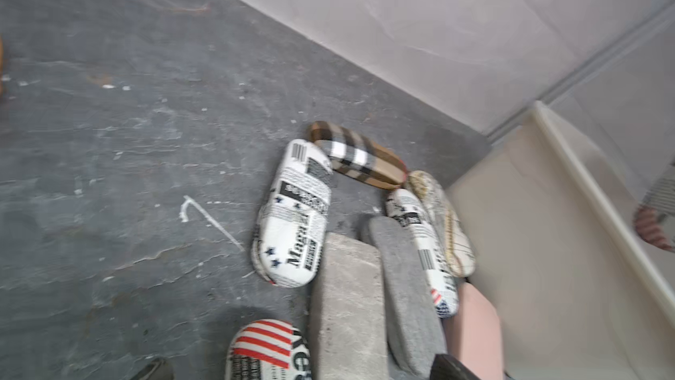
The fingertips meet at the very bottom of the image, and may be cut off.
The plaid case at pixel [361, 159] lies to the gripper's right.
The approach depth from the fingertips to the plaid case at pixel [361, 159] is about 27.9 centimetres.
